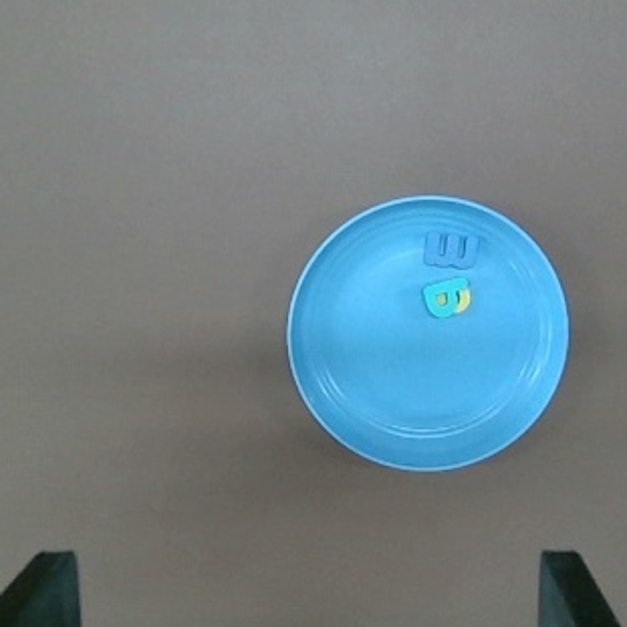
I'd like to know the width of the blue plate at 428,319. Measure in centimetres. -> 19.8 centimetres.
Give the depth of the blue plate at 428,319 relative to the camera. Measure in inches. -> 22.3 inches.
